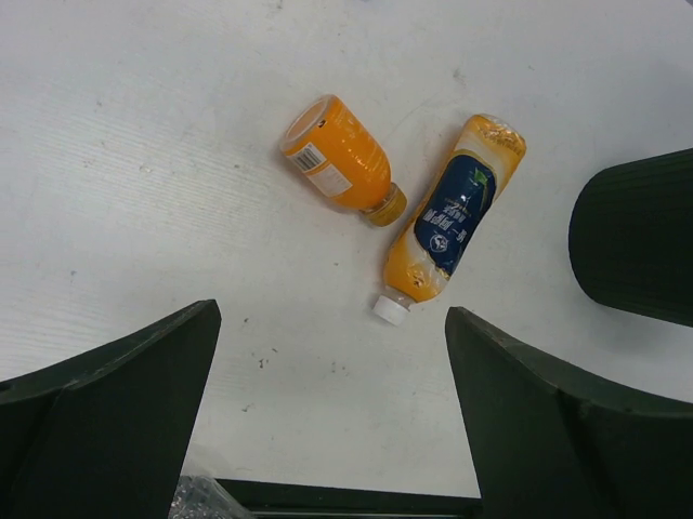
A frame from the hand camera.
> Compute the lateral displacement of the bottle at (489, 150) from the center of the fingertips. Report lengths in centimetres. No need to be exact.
right by 14 cm
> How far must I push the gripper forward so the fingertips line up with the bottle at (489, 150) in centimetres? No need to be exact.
25 cm
